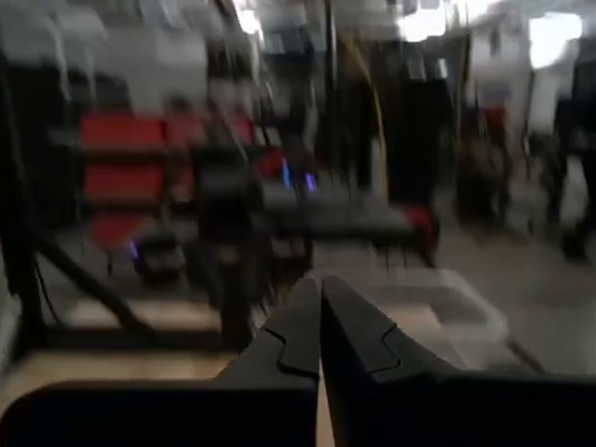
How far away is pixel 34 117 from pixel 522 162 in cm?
406.6

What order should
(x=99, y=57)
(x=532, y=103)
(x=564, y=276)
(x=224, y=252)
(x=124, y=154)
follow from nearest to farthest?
(x=224, y=252) → (x=124, y=154) → (x=564, y=276) → (x=99, y=57) → (x=532, y=103)

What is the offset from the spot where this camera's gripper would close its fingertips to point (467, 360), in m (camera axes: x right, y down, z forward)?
(0.209, 0.153, 0.409)

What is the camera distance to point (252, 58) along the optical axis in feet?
11.955

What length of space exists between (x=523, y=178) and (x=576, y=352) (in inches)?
87.34

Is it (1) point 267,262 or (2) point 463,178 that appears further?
(2) point 463,178

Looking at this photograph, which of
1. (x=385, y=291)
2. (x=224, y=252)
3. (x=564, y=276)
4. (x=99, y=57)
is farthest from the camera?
(x=99, y=57)

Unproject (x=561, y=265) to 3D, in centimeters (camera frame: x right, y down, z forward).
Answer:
(214.3, 34.1, 341.8)

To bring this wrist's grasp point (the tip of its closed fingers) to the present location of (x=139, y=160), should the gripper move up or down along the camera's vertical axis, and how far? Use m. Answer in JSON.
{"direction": "up", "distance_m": 0.397}

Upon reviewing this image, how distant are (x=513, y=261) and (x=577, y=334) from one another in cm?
115.7

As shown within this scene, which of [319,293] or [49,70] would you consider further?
[49,70]

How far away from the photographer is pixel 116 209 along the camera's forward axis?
7.972 ft

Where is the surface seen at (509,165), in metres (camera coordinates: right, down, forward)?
(1.991, -0.544, 3.944)

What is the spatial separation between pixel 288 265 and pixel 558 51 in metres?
4.340

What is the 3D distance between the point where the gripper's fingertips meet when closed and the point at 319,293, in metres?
0.015

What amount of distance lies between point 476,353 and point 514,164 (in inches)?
155.45

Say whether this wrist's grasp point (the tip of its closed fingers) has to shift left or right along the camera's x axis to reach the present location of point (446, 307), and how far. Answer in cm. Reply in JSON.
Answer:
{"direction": "right", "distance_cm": 22.6}

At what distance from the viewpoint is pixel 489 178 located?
3.951 m

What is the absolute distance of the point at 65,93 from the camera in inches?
97.38

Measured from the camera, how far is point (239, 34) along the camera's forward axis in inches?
141.76

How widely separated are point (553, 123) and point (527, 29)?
888mm

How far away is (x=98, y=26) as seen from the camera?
3457mm

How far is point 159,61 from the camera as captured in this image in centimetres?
355.6

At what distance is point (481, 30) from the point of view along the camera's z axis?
12.553ft

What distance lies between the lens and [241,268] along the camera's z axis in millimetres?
415

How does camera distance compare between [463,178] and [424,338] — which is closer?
[424,338]

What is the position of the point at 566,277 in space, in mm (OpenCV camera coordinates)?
(2018, 409, 3159)
